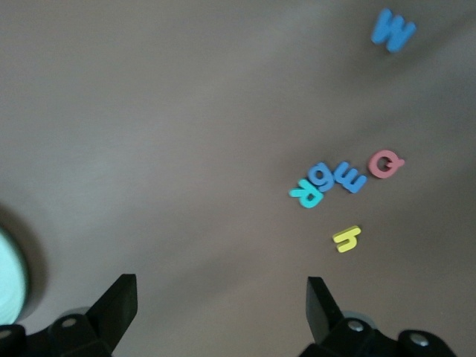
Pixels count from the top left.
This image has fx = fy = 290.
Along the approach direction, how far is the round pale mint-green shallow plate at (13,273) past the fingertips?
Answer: Around 8.1 inches
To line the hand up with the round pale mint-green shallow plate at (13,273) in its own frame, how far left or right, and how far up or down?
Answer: Left by 11.3 inches, down by 3.0 inches
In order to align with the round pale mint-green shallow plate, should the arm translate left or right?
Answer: Left
